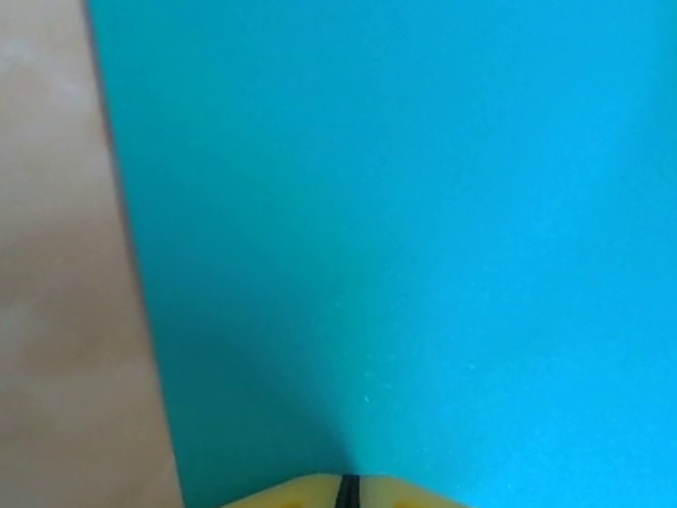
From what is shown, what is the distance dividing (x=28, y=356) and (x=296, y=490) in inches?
1.32

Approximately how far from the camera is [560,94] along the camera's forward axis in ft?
0.322

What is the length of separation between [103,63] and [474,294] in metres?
0.055

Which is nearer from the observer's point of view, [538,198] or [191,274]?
[191,274]

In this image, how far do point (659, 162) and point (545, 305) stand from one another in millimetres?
29

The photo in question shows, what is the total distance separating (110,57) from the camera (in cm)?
7.1

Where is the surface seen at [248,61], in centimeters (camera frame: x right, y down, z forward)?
(-1.0, -2.1, 7.8)

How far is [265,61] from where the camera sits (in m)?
0.078

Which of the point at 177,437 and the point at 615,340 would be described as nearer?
the point at 177,437

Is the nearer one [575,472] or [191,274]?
[191,274]

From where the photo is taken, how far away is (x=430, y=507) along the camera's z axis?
81mm

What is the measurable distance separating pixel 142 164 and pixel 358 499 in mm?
44

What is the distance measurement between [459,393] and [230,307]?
0.119 ft

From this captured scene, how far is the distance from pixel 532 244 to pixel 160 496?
5.9 cm

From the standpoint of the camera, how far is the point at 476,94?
0.301ft

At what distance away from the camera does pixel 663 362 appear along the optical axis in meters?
0.118

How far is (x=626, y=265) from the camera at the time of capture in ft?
0.361

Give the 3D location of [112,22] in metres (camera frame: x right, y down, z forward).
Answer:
(-0.022, -0.023, 0.071)

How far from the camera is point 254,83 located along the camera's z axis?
0.257 feet

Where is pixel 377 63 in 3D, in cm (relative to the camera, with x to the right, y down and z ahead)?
(0.5, -2.2, 8.5)

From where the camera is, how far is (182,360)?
81mm
